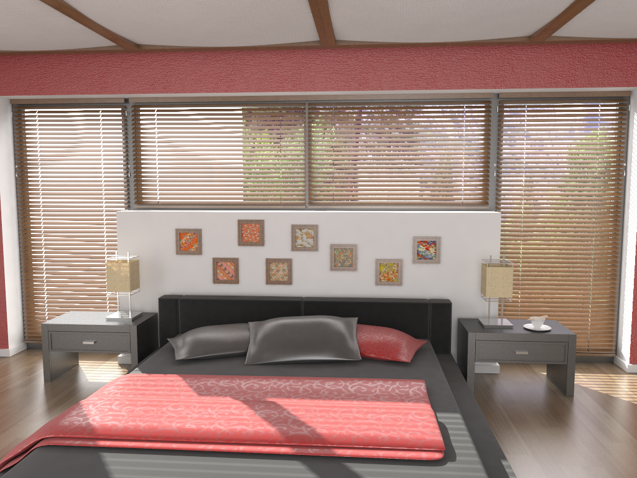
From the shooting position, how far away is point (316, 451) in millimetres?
2226

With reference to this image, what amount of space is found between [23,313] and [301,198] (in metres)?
2.59

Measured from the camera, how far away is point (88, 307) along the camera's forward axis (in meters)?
4.63

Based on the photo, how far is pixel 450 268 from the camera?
4087 mm

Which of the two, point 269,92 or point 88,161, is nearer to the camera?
point 269,92

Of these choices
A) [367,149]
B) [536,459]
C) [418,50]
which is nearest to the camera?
[536,459]

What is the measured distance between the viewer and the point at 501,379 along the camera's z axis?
13.1 feet

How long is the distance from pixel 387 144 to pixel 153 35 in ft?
6.12

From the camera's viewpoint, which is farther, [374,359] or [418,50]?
[418,50]

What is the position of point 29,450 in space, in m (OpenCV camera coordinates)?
(-1.27, 0.92, 2.42)

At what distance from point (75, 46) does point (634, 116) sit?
408 cm

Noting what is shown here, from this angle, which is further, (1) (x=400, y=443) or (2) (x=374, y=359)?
(2) (x=374, y=359)

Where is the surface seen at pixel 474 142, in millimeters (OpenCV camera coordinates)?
(1206, -744, 4271)

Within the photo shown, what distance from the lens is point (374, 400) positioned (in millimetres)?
2735

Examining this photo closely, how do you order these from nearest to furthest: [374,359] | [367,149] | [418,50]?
1. [374,359]
2. [418,50]
3. [367,149]

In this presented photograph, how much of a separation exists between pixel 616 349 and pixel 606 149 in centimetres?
157

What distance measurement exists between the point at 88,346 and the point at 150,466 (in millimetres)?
2020

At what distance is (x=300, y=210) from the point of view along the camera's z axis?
4.36m

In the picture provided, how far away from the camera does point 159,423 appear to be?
7.90 feet

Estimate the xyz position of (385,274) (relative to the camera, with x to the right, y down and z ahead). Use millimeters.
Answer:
(501, 263, 4129)

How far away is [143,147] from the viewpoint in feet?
14.6

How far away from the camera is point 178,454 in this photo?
225cm

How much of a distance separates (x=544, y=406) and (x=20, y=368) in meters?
3.79
